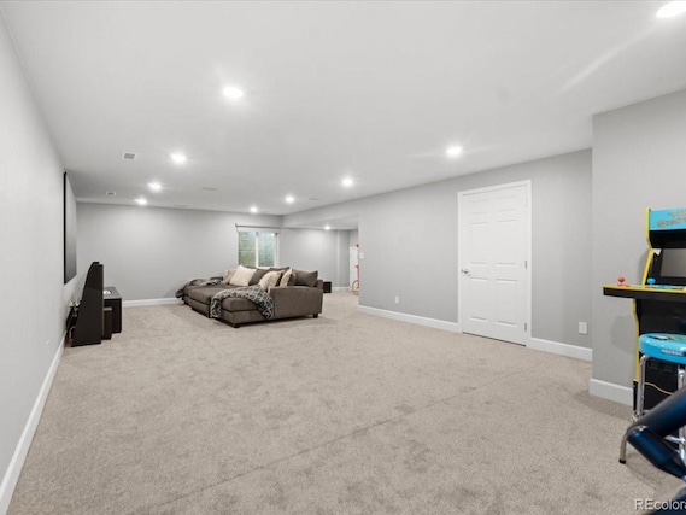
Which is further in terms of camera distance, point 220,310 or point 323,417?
point 220,310

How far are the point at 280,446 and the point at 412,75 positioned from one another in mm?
2509

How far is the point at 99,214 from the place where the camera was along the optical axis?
25.1ft

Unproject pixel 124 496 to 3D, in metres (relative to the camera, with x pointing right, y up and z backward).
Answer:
(-1.04, -1.13, -1.68)

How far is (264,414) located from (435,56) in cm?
262

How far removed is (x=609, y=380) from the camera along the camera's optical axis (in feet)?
9.83

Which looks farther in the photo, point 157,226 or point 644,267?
point 157,226

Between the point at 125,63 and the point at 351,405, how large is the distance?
278cm

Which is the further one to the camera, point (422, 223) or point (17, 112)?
point (422, 223)

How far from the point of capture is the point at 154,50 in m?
2.09

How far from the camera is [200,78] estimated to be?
244 cm

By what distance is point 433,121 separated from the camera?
129 inches

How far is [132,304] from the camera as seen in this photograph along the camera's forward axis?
25.9 ft

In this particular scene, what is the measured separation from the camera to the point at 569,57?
89.6 inches

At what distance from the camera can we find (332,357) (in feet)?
13.2

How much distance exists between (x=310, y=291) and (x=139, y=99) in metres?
4.24

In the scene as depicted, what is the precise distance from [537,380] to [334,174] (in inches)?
140

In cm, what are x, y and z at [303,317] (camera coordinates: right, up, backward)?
(-73, -110, -658)

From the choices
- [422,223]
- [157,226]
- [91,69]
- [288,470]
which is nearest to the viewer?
[288,470]

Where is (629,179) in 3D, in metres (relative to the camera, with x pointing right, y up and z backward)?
(2.21, 0.60, -2.90)

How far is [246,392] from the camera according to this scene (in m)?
2.98

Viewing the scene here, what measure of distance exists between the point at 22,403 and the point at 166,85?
2.19 m

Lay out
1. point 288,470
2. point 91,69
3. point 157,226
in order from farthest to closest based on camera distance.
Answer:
point 157,226, point 91,69, point 288,470
